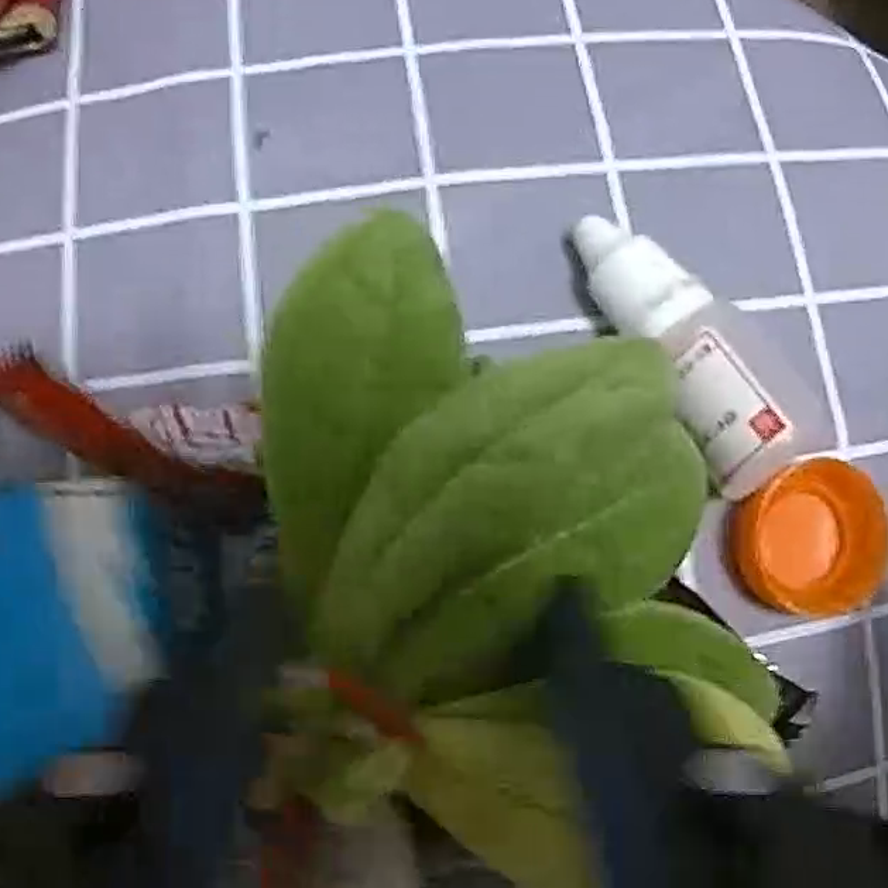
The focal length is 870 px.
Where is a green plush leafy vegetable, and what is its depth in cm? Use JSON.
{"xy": [556, 468], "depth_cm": 11.4}
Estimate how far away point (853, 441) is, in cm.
16.3
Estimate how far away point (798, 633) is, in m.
0.154
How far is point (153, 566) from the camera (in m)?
0.120
